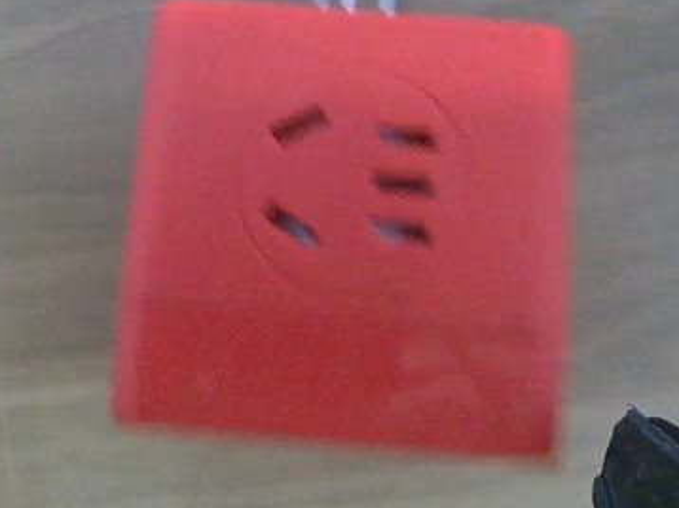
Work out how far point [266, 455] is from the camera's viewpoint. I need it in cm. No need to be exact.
15 cm
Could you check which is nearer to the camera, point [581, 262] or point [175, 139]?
Point [175, 139]
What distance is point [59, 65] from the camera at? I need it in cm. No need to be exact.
16 cm
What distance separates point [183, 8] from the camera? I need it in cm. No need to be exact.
10 cm
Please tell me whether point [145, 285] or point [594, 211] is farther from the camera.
Point [594, 211]
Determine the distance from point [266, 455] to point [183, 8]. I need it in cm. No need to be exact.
9 cm
